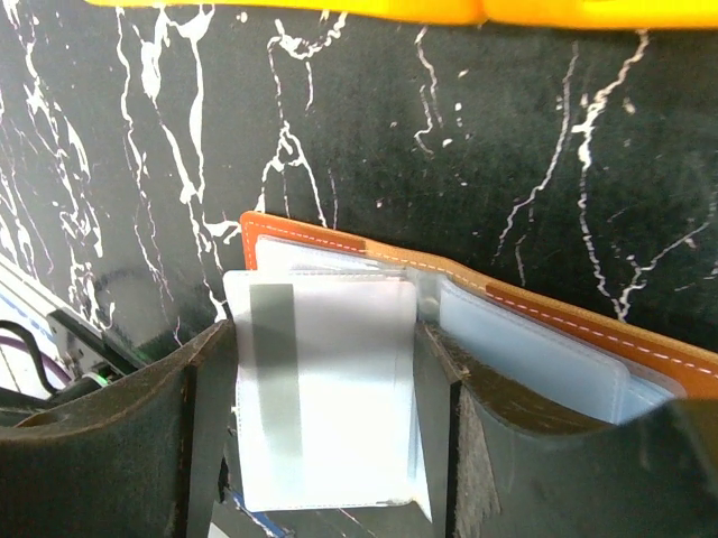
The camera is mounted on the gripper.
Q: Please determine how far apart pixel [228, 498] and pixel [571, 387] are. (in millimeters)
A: Best guess: 271 mm.
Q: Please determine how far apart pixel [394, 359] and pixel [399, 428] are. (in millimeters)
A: Best guess: 27 mm.
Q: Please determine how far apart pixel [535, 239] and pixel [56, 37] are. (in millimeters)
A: Best guess: 224 mm.
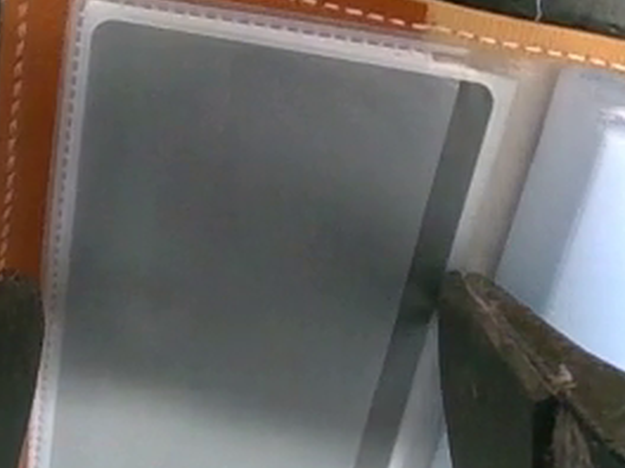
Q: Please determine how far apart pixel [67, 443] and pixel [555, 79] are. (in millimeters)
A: Best guess: 95 mm.
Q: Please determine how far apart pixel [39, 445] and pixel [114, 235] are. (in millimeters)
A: Best guess: 41 mm.
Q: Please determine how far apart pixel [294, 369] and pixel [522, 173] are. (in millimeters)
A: Best guess: 46 mm.
